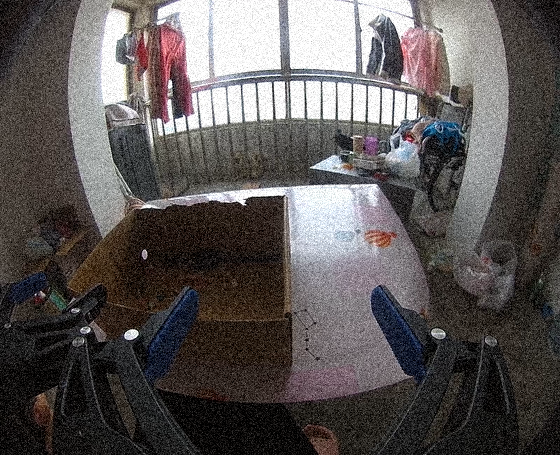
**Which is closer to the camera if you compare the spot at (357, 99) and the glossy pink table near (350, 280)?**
The glossy pink table near (350, 280).

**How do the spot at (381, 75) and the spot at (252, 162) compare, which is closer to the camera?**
The spot at (381, 75).

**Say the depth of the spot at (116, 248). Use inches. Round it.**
11 inches.

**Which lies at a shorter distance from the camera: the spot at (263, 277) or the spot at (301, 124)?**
The spot at (263, 277).

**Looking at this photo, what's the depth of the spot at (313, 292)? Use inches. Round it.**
13 inches.

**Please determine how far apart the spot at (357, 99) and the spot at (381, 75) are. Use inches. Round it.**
20 inches.

